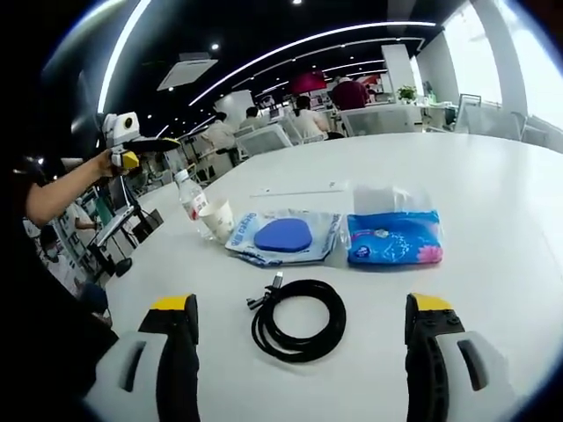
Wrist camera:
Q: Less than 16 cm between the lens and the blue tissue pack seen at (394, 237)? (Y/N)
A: N.
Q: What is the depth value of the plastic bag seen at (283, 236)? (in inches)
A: 13 in.
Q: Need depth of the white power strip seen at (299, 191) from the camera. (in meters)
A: 0.51 m.
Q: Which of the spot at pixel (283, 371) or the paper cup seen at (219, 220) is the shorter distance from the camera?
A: The spot at pixel (283, 371).
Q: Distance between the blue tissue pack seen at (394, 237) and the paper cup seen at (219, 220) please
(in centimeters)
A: 32 cm.
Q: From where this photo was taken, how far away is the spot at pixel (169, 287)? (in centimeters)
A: 31 cm.
